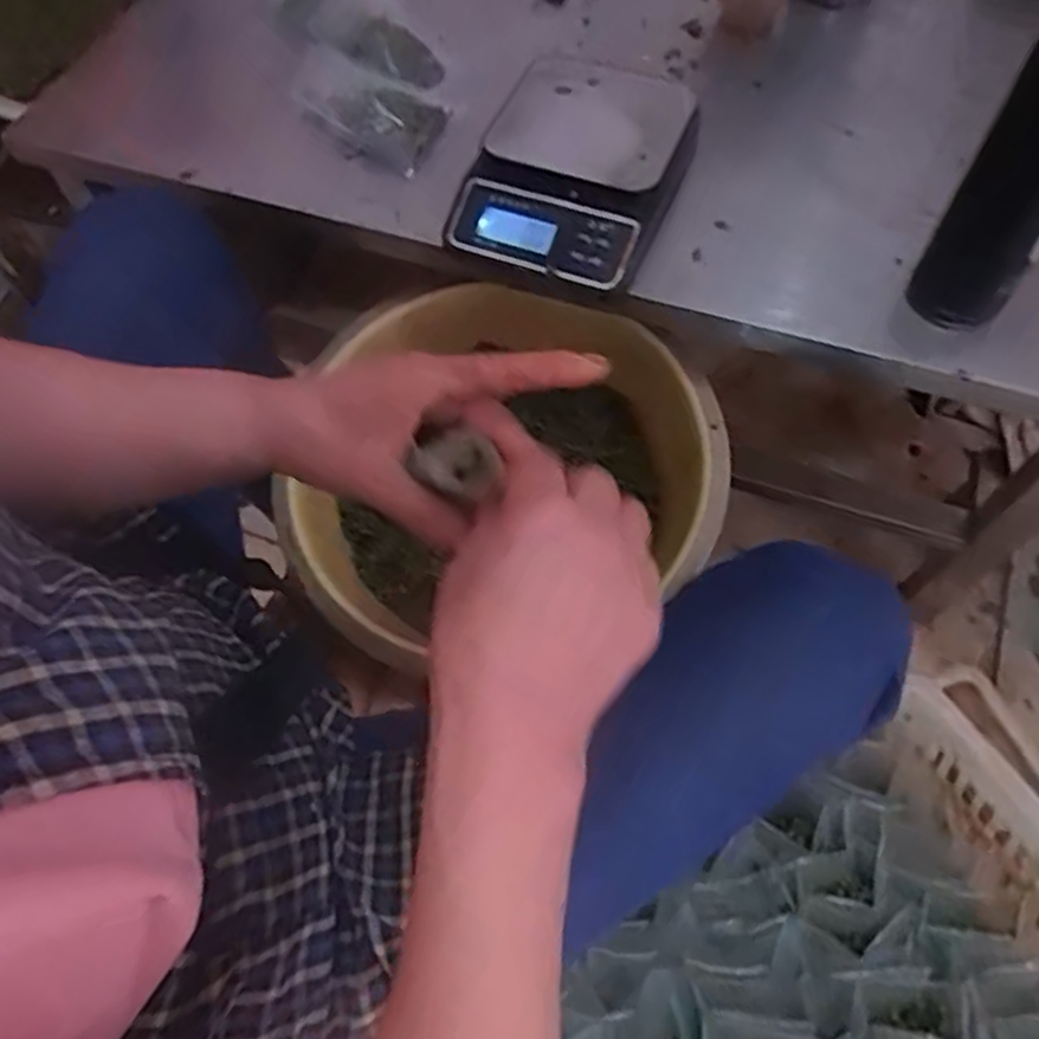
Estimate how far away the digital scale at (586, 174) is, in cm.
65.4
